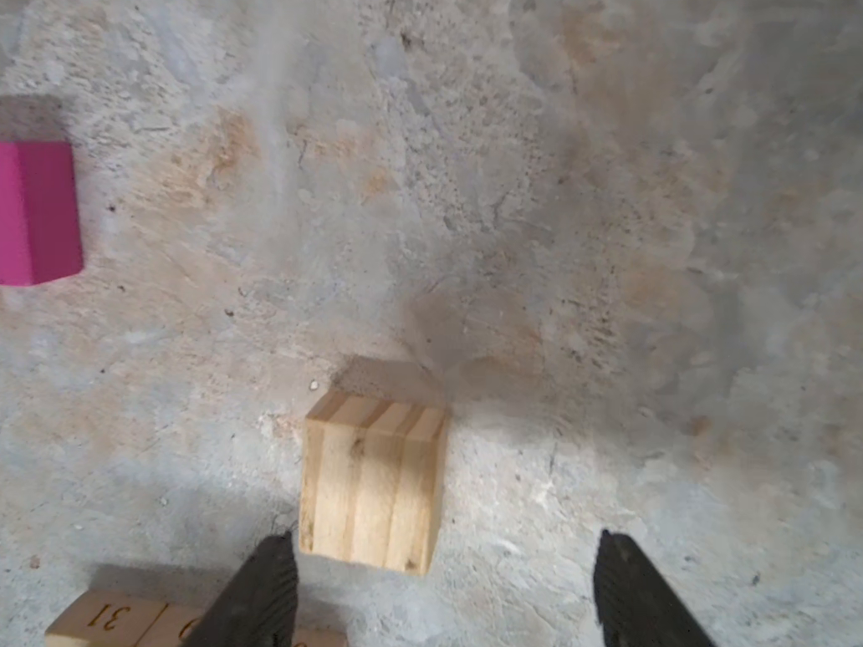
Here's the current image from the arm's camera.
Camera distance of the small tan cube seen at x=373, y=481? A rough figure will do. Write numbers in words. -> Twelve centimetres
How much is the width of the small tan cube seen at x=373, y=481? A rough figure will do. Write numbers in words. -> Three centimetres
